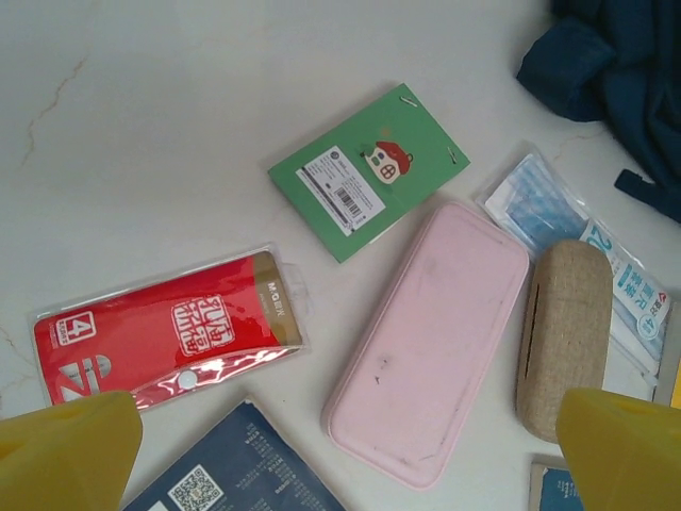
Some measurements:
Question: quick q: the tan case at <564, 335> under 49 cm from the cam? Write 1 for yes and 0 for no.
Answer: 1

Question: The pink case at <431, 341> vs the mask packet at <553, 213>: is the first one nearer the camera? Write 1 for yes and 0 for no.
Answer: 1

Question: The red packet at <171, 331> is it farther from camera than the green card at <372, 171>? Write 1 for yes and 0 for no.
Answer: 0

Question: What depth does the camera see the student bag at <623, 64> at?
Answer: The student bag at <623, 64> sits about 36.5 cm away.

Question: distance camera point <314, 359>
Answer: The camera is 30.7 cm from point <314, 359>.

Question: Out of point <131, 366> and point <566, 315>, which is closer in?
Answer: That's point <131, 366>.

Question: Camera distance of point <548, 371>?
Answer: Around 31.0 cm.

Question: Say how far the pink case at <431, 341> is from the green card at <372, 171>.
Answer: About 13.9 cm apart.

